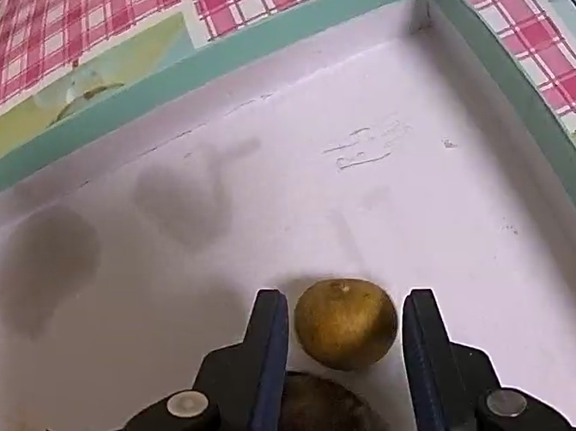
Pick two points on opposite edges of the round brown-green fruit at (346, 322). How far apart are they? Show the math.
True size ≈ 2.3 cm
Edge pixels: (346, 278), (346, 370)
Apparent size = 370 - 278 = 92 px
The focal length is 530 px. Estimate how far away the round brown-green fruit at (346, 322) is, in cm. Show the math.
Depth = focal length × true size / apparent size = 530 × 2.3 / 92 = 13.2 cm
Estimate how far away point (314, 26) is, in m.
0.17
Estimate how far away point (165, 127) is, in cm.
18.2
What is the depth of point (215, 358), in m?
0.09
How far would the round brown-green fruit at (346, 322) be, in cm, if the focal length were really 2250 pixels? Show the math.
Depth = focal length × true size / apparent size = 2250 × 2.3 / 92 = 56.2 cm
